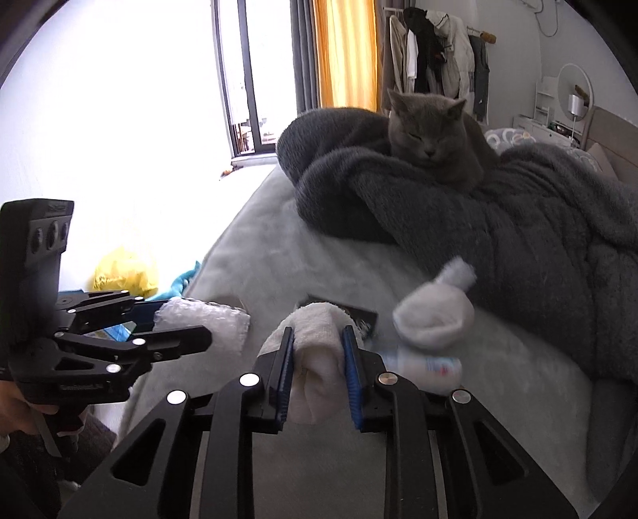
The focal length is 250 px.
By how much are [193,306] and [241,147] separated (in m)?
2.479

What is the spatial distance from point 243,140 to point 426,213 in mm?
2436

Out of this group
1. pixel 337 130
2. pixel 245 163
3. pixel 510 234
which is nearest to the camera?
pixel 510 234

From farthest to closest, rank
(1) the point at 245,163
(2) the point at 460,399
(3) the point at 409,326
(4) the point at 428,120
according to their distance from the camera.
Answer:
(1) the point at 245,163 > (4) the point at 428,120 > (3) the point at 409,326 > (2) the point at 460,399

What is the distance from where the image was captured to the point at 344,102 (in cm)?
150.1

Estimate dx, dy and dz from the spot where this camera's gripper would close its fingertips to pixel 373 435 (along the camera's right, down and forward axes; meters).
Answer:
(0.037, 0.081, 0.012)

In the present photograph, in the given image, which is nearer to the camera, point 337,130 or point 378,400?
point 378,400

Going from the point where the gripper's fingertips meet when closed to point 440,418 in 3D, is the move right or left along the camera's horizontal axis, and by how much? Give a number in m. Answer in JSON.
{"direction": "right", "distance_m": 0.037}

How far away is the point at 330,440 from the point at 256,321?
129 millimetres

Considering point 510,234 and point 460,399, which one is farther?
point 510,234

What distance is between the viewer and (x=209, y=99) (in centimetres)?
154.7

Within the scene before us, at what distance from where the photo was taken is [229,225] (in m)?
0.412

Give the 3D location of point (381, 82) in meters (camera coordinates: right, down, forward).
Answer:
(0.434, -1.290, 1.288)

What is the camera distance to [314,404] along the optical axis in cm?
10.4

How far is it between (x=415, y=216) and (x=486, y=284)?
107 mm

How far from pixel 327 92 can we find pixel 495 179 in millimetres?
1687

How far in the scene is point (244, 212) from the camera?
0.429m

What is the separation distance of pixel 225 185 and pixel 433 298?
6.271 ft

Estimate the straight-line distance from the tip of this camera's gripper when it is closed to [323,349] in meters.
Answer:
0.028

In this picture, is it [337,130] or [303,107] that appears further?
[303,107]

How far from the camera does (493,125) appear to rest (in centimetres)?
149.3

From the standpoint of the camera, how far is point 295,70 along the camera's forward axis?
53.09 inches

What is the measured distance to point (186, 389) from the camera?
16.6 centimetres

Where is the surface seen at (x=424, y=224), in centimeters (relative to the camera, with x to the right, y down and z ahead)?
(11.3, -4.8, 24.3)

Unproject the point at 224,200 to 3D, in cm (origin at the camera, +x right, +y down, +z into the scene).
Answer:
(-64.2, -46.6, 153.0)

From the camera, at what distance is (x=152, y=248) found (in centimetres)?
116.6

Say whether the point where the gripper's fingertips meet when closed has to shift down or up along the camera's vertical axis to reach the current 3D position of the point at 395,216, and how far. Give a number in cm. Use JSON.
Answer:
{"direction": "up", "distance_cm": 9.4}
